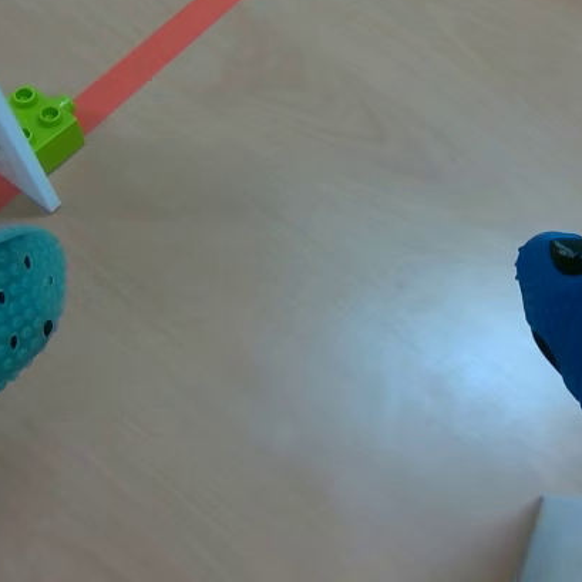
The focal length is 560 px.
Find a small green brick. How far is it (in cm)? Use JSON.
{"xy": [47, 120], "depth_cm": 24.7}
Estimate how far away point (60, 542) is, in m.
0.20
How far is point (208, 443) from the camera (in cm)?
22.4
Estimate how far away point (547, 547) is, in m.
0.21
